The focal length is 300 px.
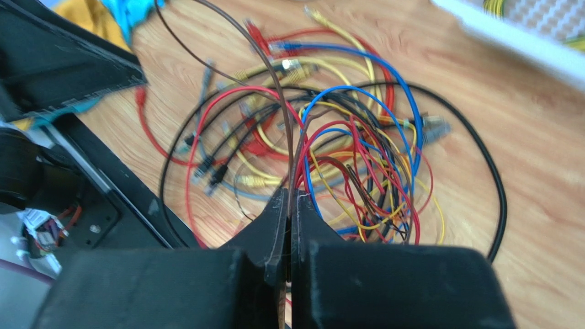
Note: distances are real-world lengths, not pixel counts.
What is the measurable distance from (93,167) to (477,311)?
53.5 centimetres

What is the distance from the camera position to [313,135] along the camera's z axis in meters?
0.35

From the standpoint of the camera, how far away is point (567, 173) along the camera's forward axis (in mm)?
290

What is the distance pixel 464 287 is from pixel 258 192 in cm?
34.1

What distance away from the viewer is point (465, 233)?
0.972 ft

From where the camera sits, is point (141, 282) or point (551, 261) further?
point (551, 261)

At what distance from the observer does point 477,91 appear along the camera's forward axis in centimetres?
33.9

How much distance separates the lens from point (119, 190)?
1.426ft

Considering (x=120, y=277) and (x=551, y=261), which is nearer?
(x=120, y=277)

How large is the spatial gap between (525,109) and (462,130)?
2.71 inches

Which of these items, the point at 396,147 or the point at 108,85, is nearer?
the point at 108,85

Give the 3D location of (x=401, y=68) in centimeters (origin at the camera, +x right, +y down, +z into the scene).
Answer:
(14.4, -12.0, 37.2)

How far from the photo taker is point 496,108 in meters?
0.33

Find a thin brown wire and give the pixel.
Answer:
(276,80)

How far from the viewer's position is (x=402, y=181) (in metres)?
0.32

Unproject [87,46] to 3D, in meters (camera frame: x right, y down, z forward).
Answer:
(-0.133, -0.077, 0.193)

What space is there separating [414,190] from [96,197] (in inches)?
16.70

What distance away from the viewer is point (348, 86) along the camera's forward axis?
36.3 cm
